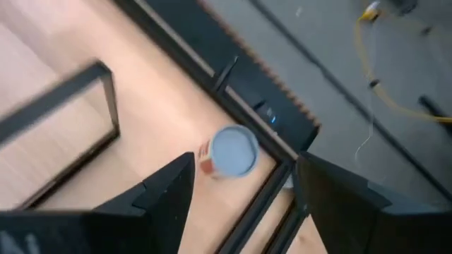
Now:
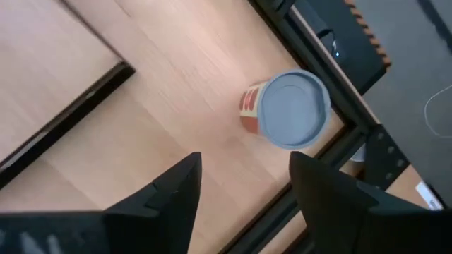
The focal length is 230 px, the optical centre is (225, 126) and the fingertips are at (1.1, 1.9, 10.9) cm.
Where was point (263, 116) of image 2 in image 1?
[214, 157]
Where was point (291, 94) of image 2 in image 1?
[231, 140]
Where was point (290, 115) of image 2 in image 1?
[233, 154]
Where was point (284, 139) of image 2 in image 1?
[232, 171]
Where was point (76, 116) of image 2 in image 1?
[78, 169]
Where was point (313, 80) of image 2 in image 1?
[244, 130]
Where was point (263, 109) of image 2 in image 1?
[214, 152]
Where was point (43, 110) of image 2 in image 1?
[56, 164]
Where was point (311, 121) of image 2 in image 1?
[248, 157]
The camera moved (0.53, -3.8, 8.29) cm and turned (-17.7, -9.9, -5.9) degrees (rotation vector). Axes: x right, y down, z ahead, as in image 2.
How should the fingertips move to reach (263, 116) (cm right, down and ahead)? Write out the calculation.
Match in image 1: (214, 157)
Lens distortion: small
With the camera's turn undone = (214, 157) rotated by (17.7, 9.9, 5.9) degrees = (255, 86)
Disparity in y = 86 − 116 = -30 px
Pixels from centre = 86 − 126 = -40 px
Depth = (focal length × move down − pixels from centre × move ahead) ÷ disparity = (230 × (-3.8) − (-40) × 8.29) ÷ (-30) = (-874 − (-331.6)) ÷ (-30) = -542.4 ÷ (-30) = 18.1 cm
Right of the camera = (x − centre x) × depth ÷ focal length = (263 − 225) × 18.1 ÷ 230 = 3.0 cm
Down from the camera = (y − centre y) × depth ÷ focal length = (116 − 126) × 18.1 ÷ 230 = -0.8 cm
Offset = (right, down, depth) − fingertips = (3.0, -0.8, 18.1) − (1.1, 1.9, 10.9) = (1.9, -2.7, 7.2) cm
Between the fingers? no
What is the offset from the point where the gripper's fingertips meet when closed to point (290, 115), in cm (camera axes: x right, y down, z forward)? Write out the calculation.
Match in image 1: (233, 154)
Lens distortion: small
With the camera's turn undone = (233, 154) rotated by (17.7, 9.9, 5.9) degrees = (275, 85)
Disparity in y = 85 − 115 = -30 px
Pixels from centre = 85 − 126 = -41 px
Depth = (focal length × move down − pixels from centre × move ahead) ÷ disparity = (230 × (-3.8) − (-41) × 8.29) ÷ (-30) = (-874 − (-339.89)) ÷ (-30) = -534.11 ÷ (-30) = 17.8 cm
Right of the camera = (x − centre x) × depth ÷ focal length = (290 − 225) × 17.8 ÷ 230 = 5.0 cm
Down from the camera = (y − centre y) × depth ÷ focal length = (115 − 126) × 17.8 ÷ 230 = -0.9 cm
Offset = (right, down, depth) − fingertips = (5.0, -0.9, 17.8) − (1.1, 1.9, 10.9) = (3.9, -2.8, 6.9) cm
Between the fingers? no
